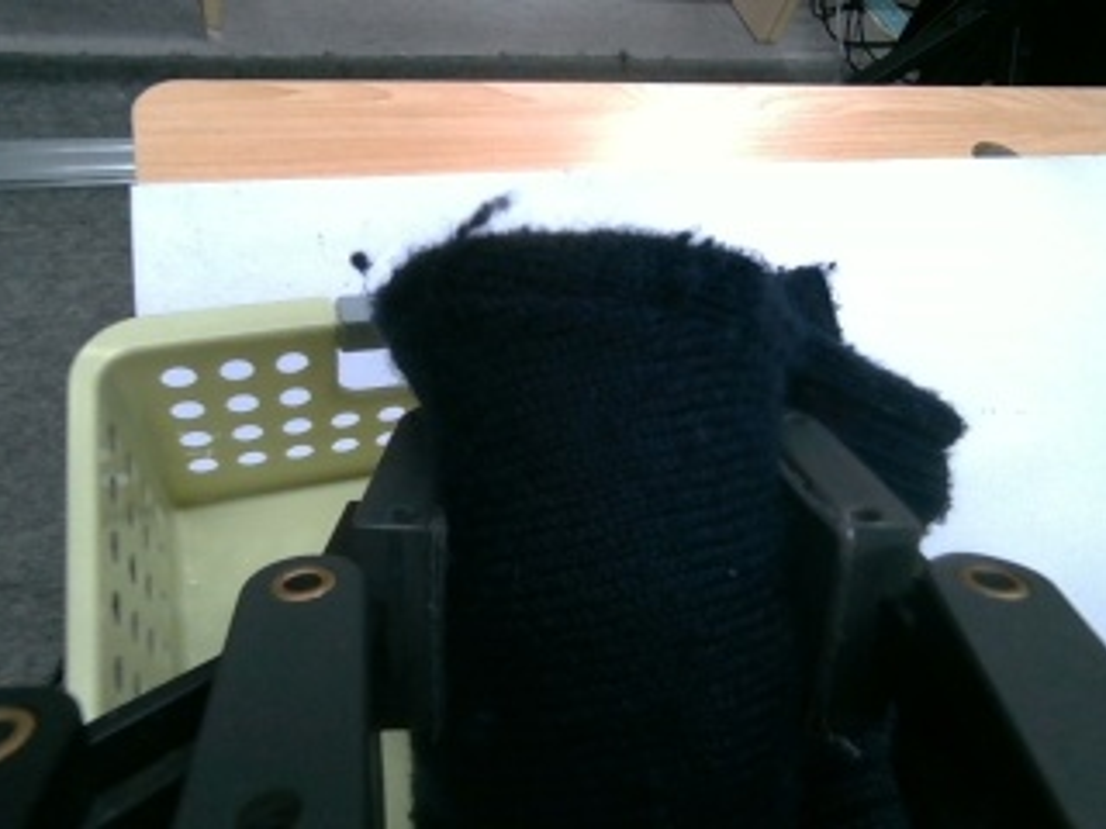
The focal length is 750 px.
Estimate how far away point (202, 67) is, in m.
1.238
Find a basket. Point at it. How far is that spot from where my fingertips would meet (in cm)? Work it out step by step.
Where the fingertips would meet: pixel (590, 464), depth ≈ 11.4 cm
Basket: pixel (226, 440), depth ≈ 23.2 cm
Ahead = object depth − fingertip depth = 23.2 − 11.4 = 11.8 cm
Right of the fingertips ≈ -10.3 cm
Down from the fingertips ≈ 0.0 cm
Total distance = √(ahead² + right² + down²) = √(11.8² + (-10.3)² + 0.0²) = 15.7 cm
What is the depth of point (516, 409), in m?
0.081
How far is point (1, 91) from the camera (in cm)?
112.6
